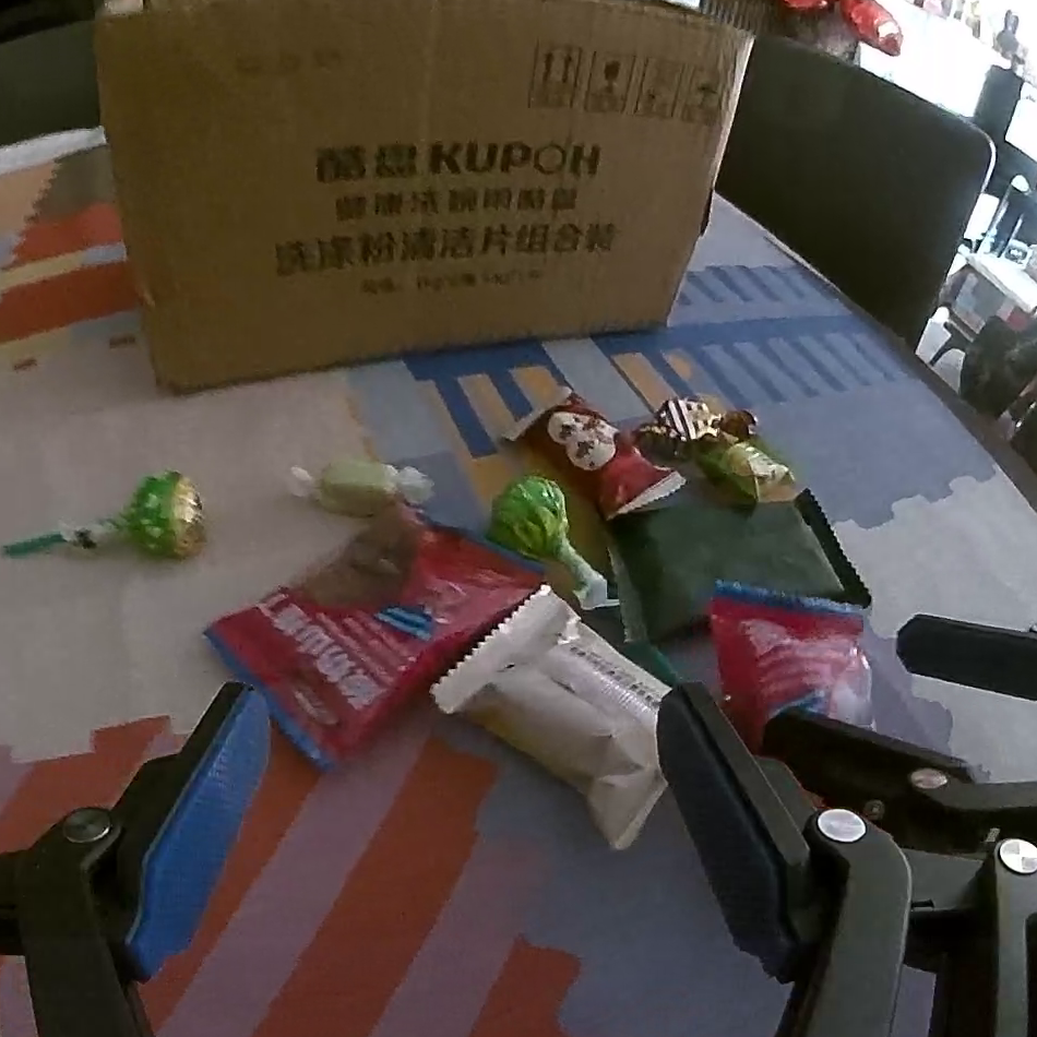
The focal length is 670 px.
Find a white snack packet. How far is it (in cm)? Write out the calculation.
Pixel: (546, 684)
Edges: (536, 760), (621, 654)
Size in the image = √((621 − 536)² + (760 − 654)²) = 136 px
True size ≈ 3.4 cm
Distance from the camera = focal length × true size ÷ size in the image = 670 × 3.4 ÷ 136 = 16.8 cm
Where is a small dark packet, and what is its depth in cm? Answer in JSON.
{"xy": [674, 551], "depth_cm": 20.3}
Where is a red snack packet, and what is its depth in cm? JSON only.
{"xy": [358, 635], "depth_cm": 16.9}
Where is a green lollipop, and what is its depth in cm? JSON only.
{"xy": [527, 517], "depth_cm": 19.4}
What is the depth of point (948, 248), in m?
0.53
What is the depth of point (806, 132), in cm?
63.0
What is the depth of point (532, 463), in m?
0.24
